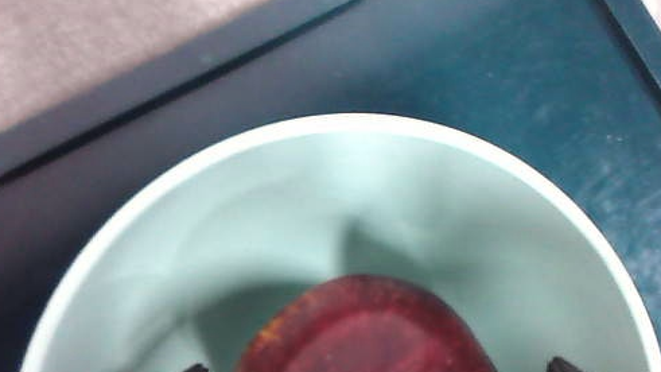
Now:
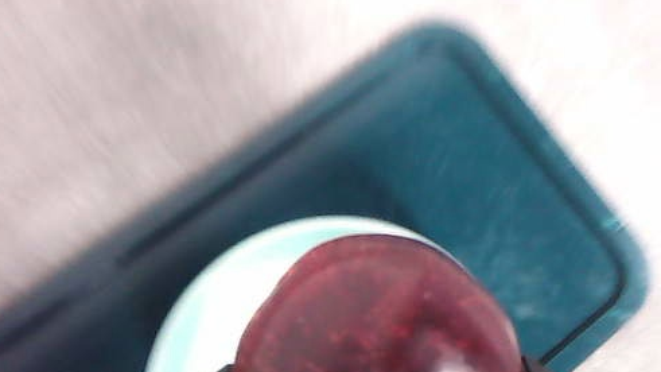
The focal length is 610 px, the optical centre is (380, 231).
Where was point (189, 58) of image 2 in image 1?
out of view
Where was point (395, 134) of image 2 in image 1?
[461, 34]
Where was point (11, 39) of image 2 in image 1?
out of view
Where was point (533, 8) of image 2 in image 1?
out of view
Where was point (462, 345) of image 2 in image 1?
moved
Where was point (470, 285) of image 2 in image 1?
moved
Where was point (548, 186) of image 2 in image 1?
out of view
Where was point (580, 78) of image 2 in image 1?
out of view
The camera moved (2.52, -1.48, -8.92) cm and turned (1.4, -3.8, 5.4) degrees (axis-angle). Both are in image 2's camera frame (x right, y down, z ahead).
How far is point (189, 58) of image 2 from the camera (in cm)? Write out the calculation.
Same point in image 1: out of view, so can't triangulate
Estimated depth: about 27.3 cm
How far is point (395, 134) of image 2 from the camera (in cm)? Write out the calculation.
Same point in image 1: (461, 34)
Lens distortion: small
With the camera's turn undone = (461, 34) rotated by (-1.4, 3.8, -5.4) degrees = (483, 40)
Disparity in y = 40 - 134 = -94 px
Pixels from centre = 40 - 231 = -191 px
Depth = (focal length * move down - pixels from centre * move ahead) / disparity = (610 * (-1.48) - (-191) * (-8.92)) / (-94) = (-902.8 - 1703.72) / (-94) = -2606.52 / (-94) = 27.7 cm
